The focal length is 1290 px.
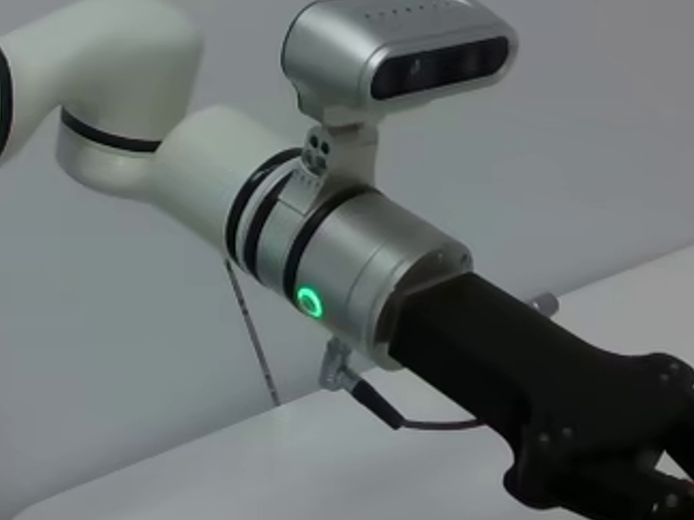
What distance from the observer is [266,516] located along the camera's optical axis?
724 millimetres

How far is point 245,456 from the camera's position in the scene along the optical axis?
827 millimetres

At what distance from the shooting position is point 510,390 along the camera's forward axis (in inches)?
18.70

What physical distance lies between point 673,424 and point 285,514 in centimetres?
30.0

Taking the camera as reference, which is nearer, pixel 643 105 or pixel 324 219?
pixel 324 219

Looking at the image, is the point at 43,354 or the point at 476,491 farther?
the point at 43,354

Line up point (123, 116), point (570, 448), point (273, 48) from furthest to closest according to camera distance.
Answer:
point (273, 48)
point (123, 116)
point (570, 448)

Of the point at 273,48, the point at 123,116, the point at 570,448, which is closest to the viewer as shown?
the point at 570,448

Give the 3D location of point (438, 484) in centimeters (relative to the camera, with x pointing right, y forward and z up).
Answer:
(4.7, 69.6, -11.8)

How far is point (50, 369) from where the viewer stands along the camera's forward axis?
88.3 centimetres

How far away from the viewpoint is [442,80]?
0.497 metres

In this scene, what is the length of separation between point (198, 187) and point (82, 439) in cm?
39.2

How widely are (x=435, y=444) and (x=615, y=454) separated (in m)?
0.299

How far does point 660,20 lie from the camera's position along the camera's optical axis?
0.939 m

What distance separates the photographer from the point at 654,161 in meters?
0.958

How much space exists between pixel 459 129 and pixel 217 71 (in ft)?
0.583

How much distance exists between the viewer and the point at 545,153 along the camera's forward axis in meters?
0.940

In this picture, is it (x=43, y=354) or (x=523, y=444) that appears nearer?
(x=523, y=444)

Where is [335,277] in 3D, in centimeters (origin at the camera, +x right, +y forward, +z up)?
(-0.5, 51.2, -0.7)

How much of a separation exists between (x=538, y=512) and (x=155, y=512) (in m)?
0.258

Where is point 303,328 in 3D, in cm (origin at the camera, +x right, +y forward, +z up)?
(-3.1, 91.9, -4.9)

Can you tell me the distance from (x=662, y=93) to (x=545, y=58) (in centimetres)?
9.1

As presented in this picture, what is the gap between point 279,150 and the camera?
1.820 ft
